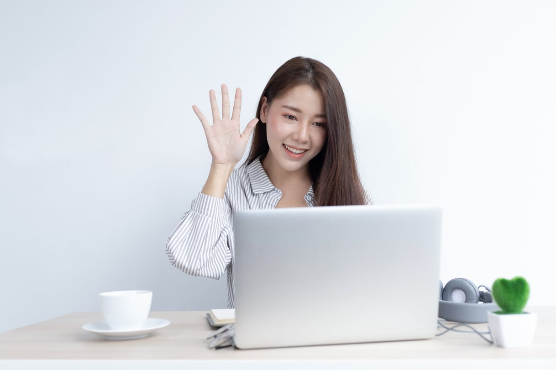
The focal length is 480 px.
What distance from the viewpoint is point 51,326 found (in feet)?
3.45

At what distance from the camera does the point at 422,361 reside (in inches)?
27.0

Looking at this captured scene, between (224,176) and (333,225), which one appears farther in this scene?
(224,176)

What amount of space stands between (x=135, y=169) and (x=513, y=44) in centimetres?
182

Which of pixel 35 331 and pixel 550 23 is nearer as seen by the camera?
pixel 35 331

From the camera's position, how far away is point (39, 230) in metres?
2.22

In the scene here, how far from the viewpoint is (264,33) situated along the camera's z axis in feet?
7.23

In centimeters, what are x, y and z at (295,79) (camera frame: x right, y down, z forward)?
(6, -40, 180)

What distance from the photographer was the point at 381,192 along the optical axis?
220 cm

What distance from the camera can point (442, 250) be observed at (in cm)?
213

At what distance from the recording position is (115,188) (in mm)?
2197

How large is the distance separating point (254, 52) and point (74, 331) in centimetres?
154

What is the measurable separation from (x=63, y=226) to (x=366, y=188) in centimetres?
140

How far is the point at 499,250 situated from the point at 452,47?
0.95 m

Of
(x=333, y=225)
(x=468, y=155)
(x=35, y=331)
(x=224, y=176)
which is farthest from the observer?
(x=468, y=155)

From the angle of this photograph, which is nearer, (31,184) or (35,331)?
(35,331)

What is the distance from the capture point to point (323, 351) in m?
0.75

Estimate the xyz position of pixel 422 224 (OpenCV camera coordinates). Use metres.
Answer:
(0.24, 0.07, 0.79)

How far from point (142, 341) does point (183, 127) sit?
4.77 feet

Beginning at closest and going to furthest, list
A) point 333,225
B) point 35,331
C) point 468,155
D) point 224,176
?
point 333,225, point 35,331, point 224,176, point 468,155

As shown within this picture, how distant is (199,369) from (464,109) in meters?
1.89

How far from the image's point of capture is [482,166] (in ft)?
7.17

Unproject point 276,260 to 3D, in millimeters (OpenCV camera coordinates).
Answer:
(-2, 119, 751)
